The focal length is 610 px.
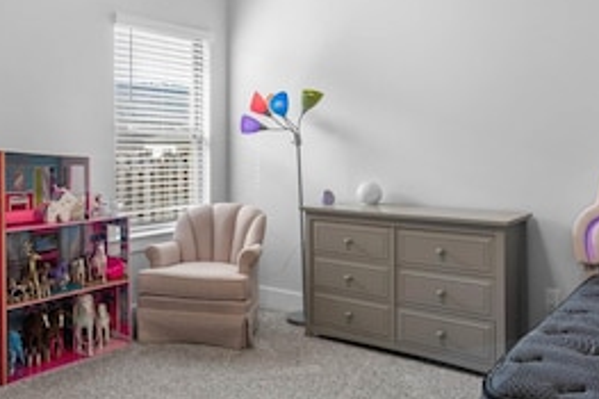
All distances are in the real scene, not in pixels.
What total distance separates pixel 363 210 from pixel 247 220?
2.66ft

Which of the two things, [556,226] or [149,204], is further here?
[149,204]

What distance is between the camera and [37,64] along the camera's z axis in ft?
11.7

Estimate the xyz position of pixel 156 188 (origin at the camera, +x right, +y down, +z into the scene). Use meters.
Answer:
(-1.08, -0.10, 4.51)

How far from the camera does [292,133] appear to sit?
15.3 feet

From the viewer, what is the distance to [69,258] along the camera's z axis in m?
3.74

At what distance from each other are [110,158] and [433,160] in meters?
2.16

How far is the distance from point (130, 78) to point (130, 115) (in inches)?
10.1

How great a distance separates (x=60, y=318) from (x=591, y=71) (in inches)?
131

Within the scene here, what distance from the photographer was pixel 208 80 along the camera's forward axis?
482 centimetres

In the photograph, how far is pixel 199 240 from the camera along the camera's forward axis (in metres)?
4.27

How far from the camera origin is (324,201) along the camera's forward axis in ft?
14.1

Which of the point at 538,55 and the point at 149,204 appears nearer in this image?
the point at 538,55

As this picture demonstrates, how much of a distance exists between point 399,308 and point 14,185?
2.34m

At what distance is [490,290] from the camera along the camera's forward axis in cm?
346

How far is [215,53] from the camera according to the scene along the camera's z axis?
484 centimetres

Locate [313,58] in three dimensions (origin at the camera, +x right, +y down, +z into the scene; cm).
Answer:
(9, -107, 450)

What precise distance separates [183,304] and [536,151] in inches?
90.1

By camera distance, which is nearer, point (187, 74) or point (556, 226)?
point (556, 226)

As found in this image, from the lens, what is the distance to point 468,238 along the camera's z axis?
138 inches

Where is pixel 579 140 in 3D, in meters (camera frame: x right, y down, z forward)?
(1.56, -0.35, 3.55)
